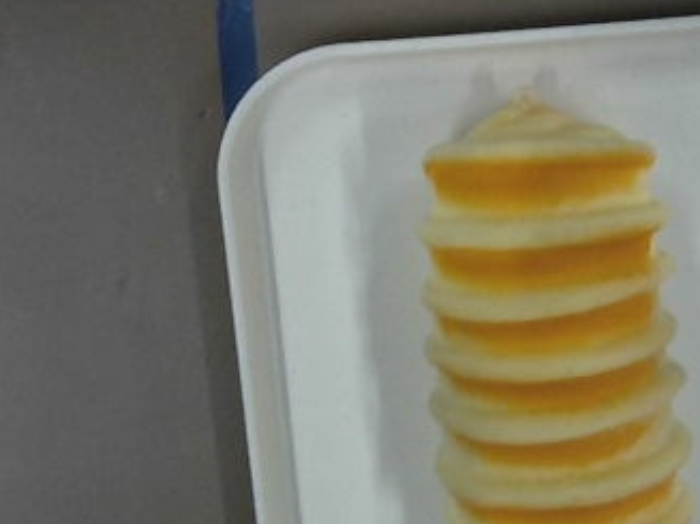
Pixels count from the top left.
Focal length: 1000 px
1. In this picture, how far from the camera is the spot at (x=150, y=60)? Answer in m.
0.264
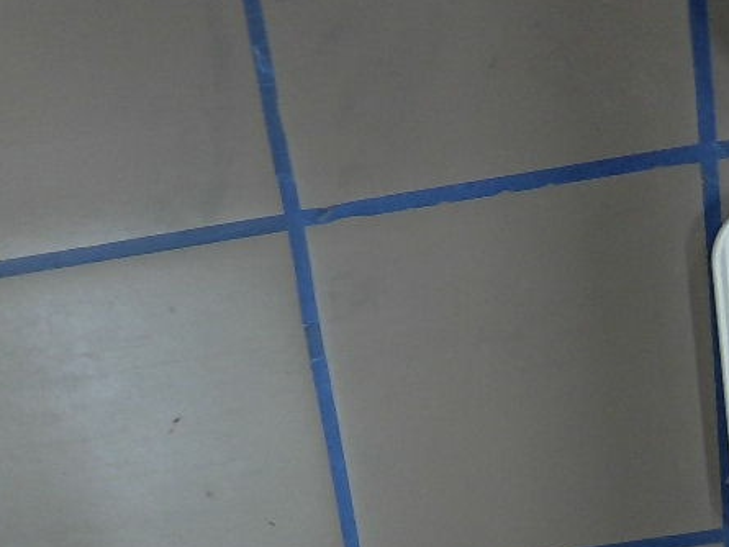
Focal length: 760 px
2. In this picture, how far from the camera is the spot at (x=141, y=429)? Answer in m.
0.471
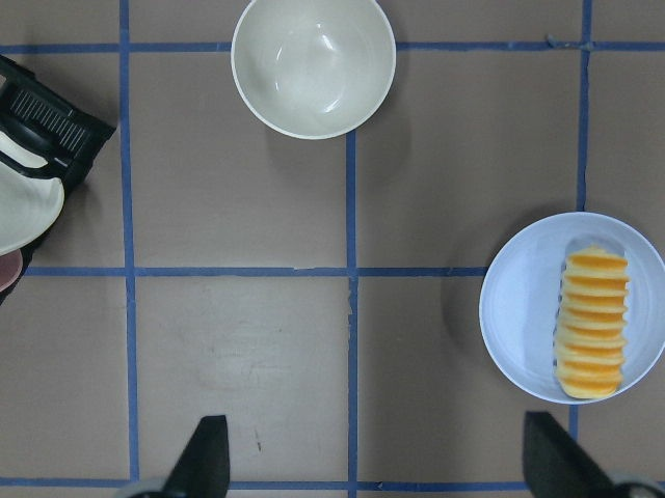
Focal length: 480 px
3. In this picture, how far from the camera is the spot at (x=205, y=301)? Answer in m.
0.518
